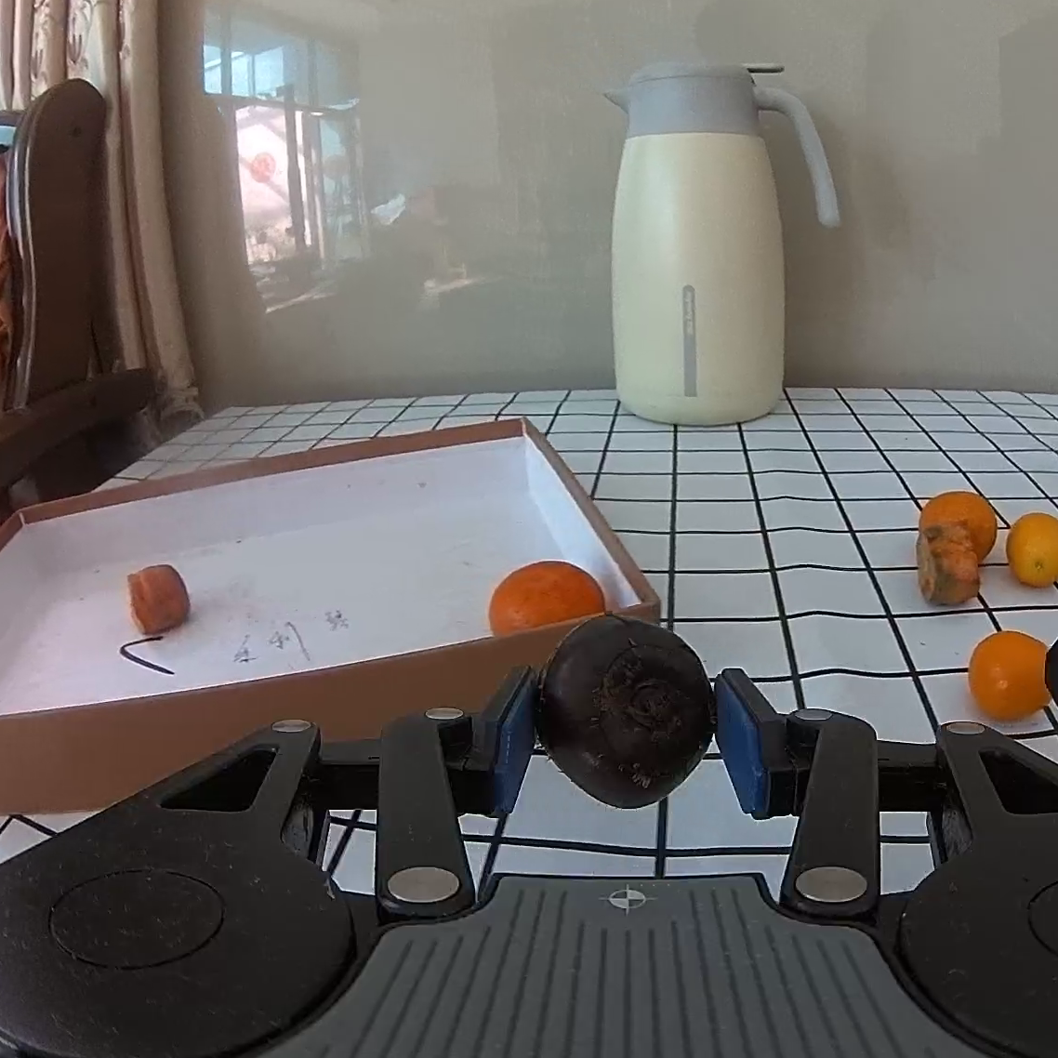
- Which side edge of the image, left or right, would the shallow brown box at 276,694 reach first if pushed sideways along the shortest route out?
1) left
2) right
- 1)
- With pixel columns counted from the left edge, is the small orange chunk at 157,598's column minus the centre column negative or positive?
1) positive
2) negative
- 2)
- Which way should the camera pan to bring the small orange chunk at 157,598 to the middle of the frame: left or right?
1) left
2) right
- 1)
